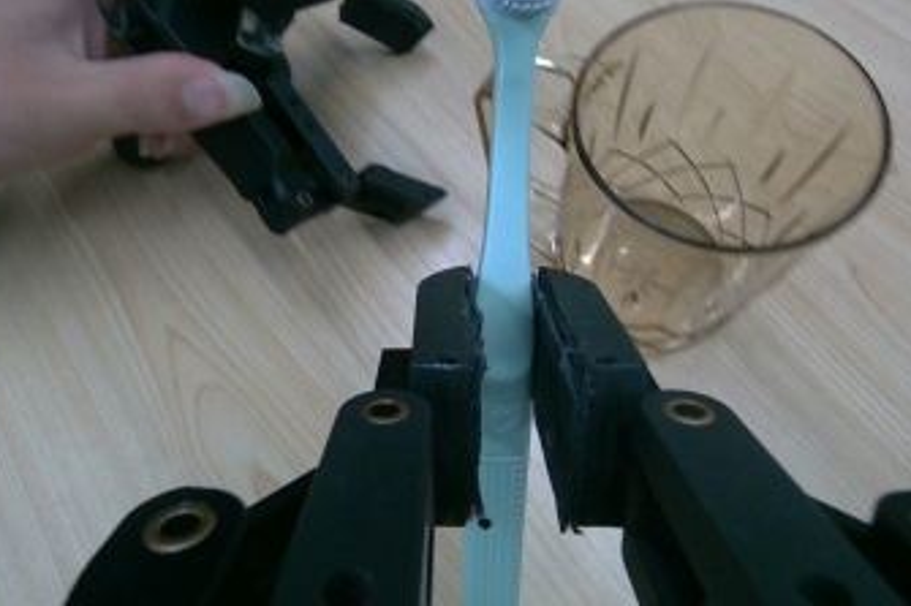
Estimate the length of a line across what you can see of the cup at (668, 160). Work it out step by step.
Real size ≈ 12.1 cm
Opposite edges: (550, 258), (823, 34)
Size in pixels = √((823 − 550)² + (258 − 34)²) = 353 px
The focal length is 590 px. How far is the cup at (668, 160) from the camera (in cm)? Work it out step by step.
Distance from the camera = focal length × real size ÷ size in pixels = 590 × 12.1 ÷ 353 = 20.2 cm
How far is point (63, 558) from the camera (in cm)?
21.1
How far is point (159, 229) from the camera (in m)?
0.265
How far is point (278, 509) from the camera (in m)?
0.064
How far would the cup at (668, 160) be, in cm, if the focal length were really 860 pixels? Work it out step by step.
Distance from the camera = focal length × real size ÷ size in pixels = 860 × 12.1 ÷ 353 = 29.5 cm
